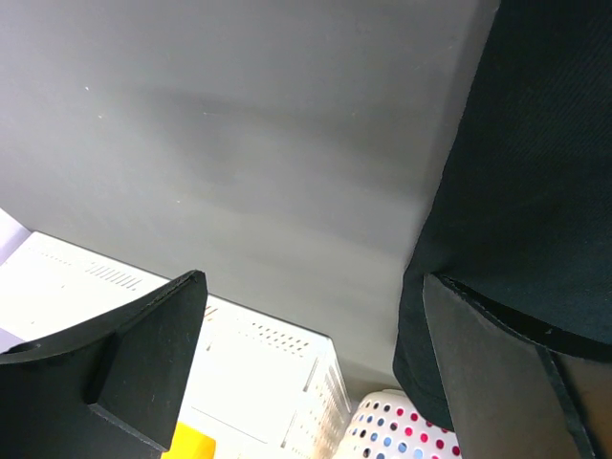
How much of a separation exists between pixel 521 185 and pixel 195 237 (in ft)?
0.577

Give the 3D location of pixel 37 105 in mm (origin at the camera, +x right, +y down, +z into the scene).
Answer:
(-126, -57, 170)

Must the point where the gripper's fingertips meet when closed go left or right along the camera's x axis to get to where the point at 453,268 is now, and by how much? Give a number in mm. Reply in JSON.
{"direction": "right", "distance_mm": 51}

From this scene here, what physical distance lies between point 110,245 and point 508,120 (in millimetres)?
312

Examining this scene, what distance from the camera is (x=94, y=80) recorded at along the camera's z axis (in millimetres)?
139

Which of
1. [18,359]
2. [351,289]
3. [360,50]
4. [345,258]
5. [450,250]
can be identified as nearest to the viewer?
[18,359]

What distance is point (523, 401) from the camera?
77 mm

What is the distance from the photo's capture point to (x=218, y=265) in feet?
0.803

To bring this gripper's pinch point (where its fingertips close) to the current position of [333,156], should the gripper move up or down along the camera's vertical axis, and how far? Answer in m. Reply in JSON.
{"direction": "up", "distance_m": 0.043}

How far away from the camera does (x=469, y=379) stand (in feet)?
0.340

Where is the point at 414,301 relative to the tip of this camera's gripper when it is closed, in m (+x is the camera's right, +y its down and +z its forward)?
(0.045, 0.013, 0.016)

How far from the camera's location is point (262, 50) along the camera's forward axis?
0.324 feet

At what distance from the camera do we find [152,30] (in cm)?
10.8

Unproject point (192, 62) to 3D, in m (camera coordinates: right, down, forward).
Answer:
(-0.036, -0.051, 0.112)

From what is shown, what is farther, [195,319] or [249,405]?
[249,405]

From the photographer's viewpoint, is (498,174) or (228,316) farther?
(228,316)

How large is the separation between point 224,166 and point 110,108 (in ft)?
0.169

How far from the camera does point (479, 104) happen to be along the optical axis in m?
0.085

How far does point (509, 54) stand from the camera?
7.3 centimetres

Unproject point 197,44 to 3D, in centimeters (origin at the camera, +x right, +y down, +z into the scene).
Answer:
(-3.2, -5.3, 10.6)

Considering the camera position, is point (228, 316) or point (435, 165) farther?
point (228, 316)

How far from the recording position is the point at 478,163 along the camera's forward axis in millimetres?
98

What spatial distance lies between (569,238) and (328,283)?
0.385 ft

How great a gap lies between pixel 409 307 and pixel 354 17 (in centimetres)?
12.7

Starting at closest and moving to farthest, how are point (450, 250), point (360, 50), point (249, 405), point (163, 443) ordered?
1. point (360, 50)
2. point (163, 443)
3. point (450, 250)
4. point (249, 405)

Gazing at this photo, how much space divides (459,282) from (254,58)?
10.4 centimetres

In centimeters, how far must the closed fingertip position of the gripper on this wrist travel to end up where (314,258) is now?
3.5
